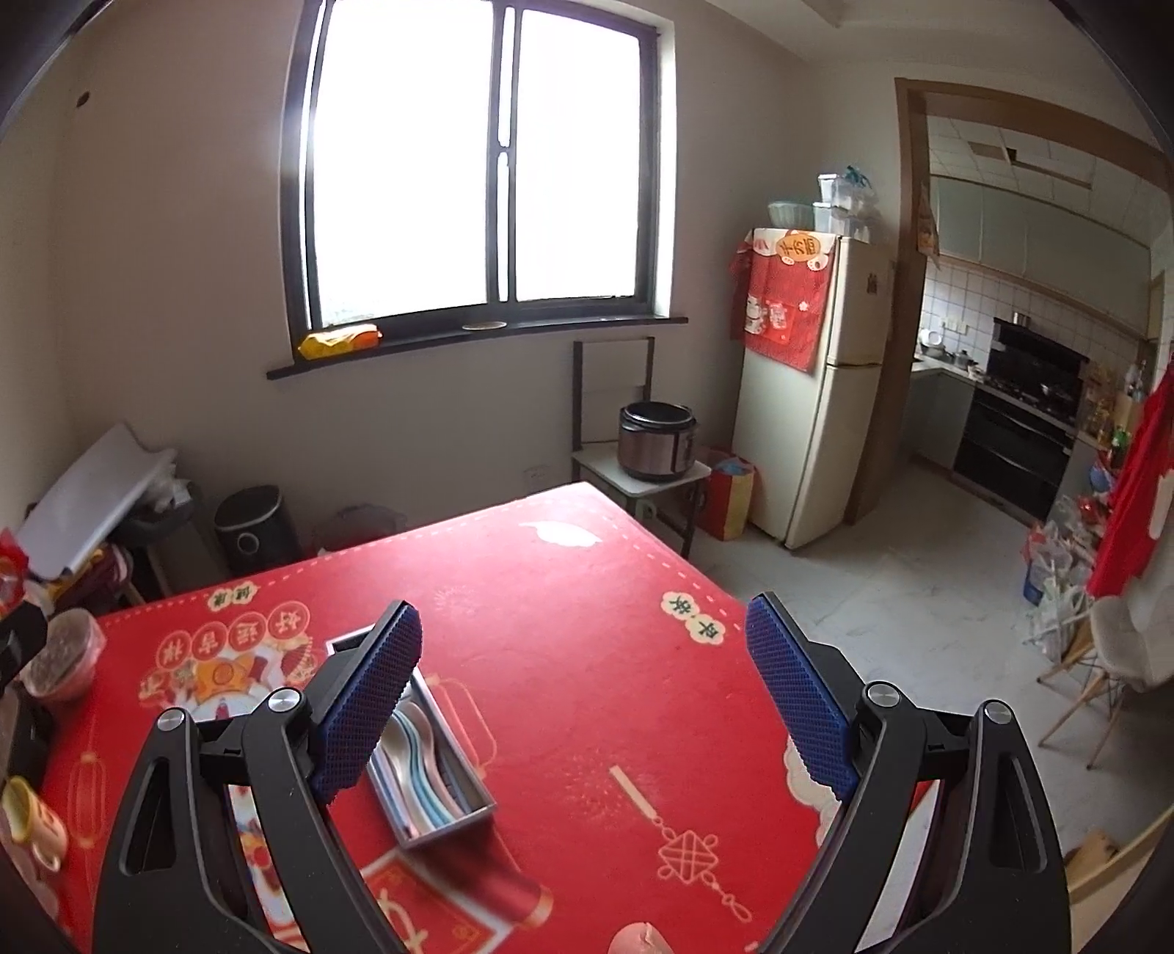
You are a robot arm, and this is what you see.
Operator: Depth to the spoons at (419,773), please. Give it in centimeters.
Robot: 35.7 cm
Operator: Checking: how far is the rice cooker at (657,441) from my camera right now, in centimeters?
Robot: 144.7 cm
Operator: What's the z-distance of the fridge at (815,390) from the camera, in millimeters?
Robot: 1572 mm
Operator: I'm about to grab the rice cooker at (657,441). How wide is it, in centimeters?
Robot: 26.2 cm
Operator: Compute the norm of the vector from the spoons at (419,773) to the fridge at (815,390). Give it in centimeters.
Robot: 175.4 cm
